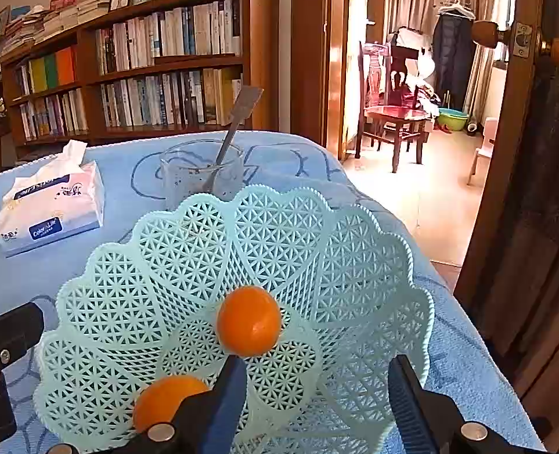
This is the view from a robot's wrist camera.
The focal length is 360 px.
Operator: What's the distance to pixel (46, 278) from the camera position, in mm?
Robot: 277
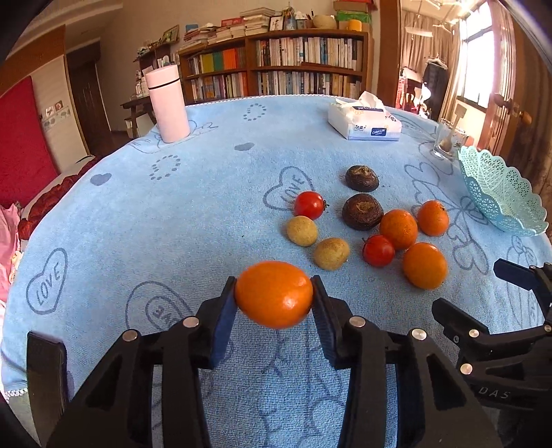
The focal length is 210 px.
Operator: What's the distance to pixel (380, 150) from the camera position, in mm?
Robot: 304
